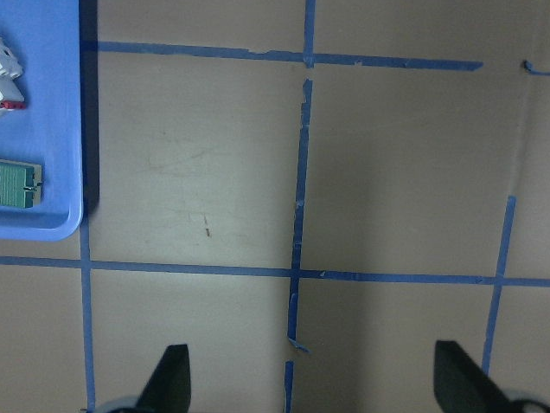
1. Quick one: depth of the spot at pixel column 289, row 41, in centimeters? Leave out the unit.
41.9
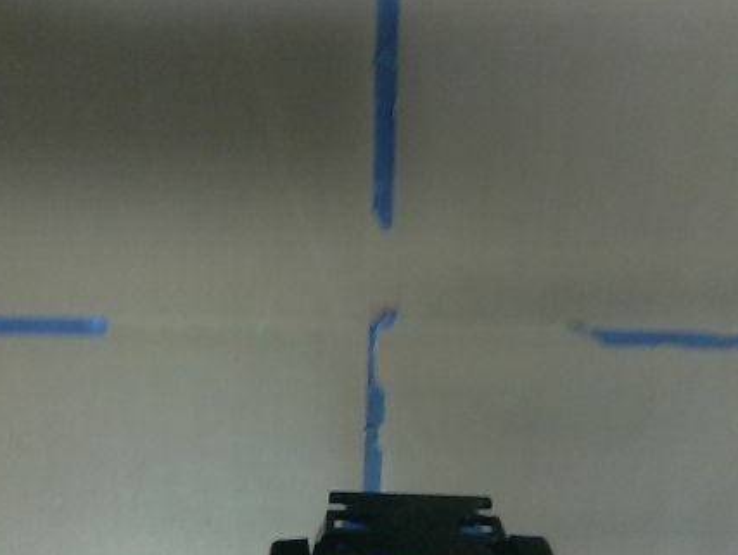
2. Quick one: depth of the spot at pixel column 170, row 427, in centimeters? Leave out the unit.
42.2
